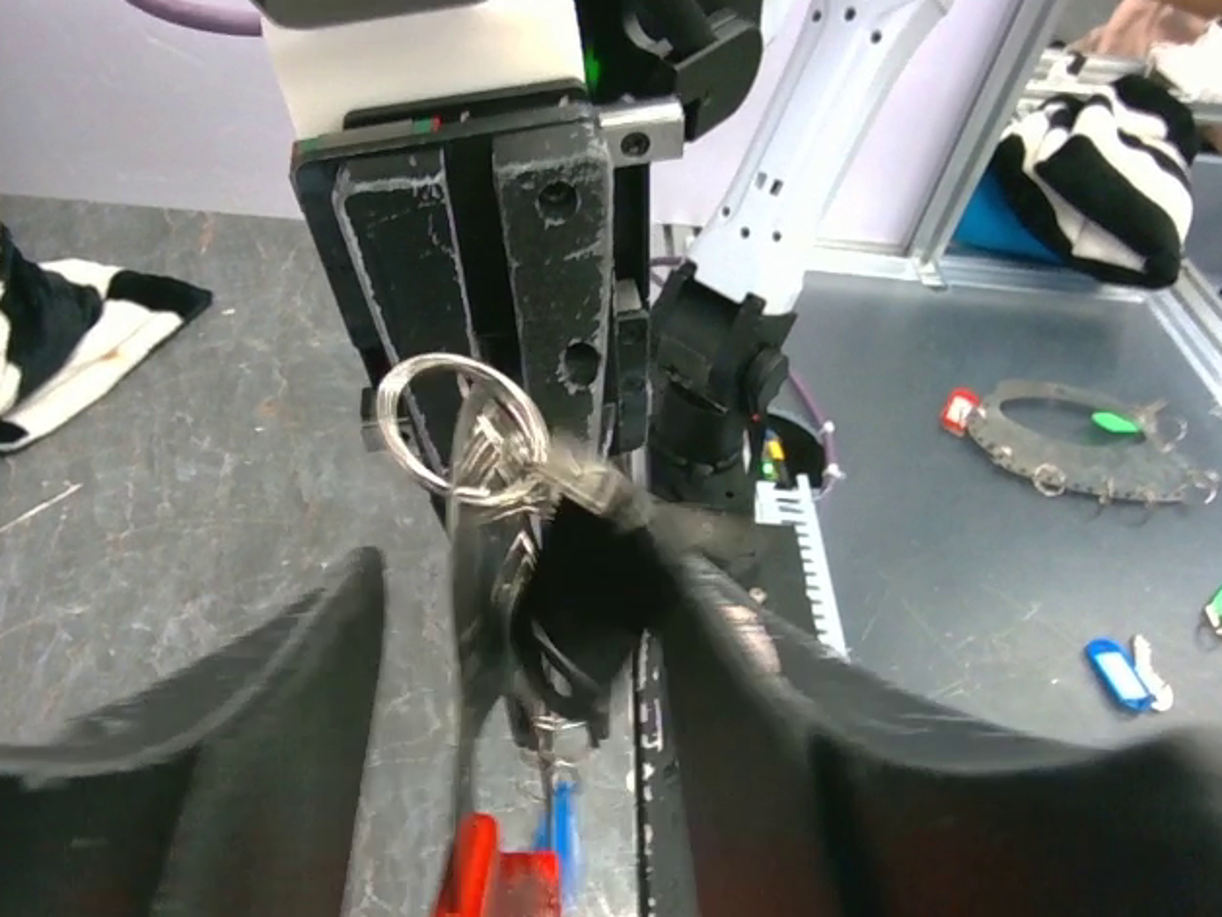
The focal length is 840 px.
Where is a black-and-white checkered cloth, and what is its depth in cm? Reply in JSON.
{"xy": [1096, 156], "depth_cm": 73.4}
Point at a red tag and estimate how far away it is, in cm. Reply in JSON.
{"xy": [960, 405], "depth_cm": 66.4}
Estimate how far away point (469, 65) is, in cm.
15.7
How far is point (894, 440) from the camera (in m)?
0.645
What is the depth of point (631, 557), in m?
0.147
